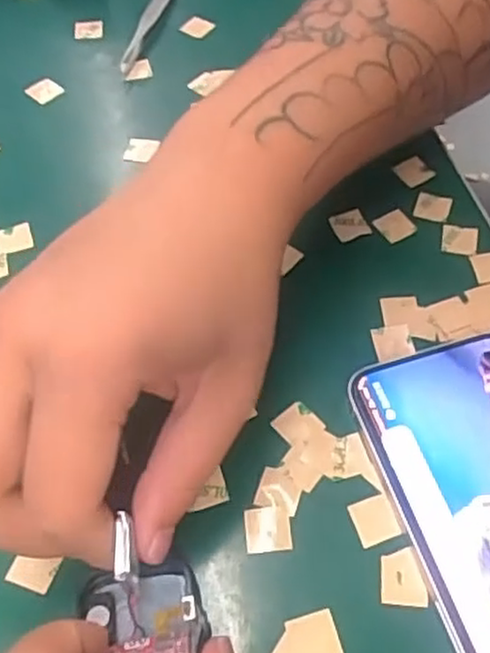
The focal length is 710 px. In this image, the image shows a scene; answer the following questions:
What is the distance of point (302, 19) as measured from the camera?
10.31 inches

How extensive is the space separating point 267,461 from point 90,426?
9.1 cm

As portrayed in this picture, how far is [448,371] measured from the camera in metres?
0.264

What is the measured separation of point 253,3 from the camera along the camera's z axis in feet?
1.393

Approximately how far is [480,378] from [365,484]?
0.060m

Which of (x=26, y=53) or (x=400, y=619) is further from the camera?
(x=26, y=53)

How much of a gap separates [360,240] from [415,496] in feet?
0.398

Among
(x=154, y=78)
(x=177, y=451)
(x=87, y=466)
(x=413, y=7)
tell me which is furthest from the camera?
(x=154, y=78)

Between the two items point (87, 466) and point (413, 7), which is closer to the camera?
point (87, 466)

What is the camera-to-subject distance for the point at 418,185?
328 mm

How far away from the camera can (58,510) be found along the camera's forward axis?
0.612 feet

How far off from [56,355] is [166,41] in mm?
272

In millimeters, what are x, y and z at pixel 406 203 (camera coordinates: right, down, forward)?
(75, -57, 320)

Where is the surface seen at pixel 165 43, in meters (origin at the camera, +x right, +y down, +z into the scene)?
(-0.043, -0.157, 0.392)

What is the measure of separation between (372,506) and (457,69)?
17.4 centimetres

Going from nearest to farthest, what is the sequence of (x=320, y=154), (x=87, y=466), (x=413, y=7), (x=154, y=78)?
1. (x=87, y=466)
2. (x=320, y=154)
3. (x=413, y=7)
4. (x=154, y=78)

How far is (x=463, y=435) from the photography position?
0.250m

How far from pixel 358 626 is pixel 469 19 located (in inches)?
8.85

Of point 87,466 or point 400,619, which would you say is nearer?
point 87,466

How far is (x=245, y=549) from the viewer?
0.786 feet

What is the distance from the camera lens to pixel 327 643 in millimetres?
222

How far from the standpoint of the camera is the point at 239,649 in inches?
8.73

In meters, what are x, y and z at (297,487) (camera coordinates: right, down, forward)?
(0.019, 0.057, 0.250)
